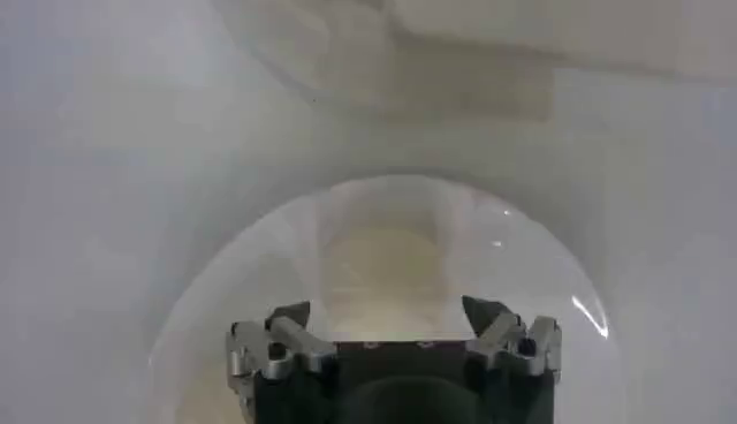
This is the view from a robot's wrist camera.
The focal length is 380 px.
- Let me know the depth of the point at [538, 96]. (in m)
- Approximately 0.274 m.
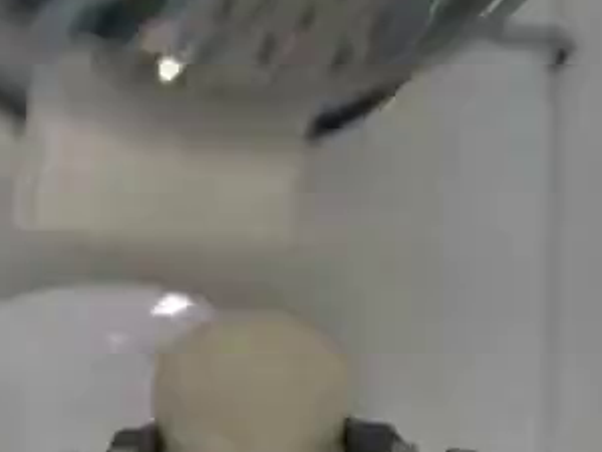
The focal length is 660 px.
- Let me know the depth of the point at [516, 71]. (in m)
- Approximately 0.509 m.
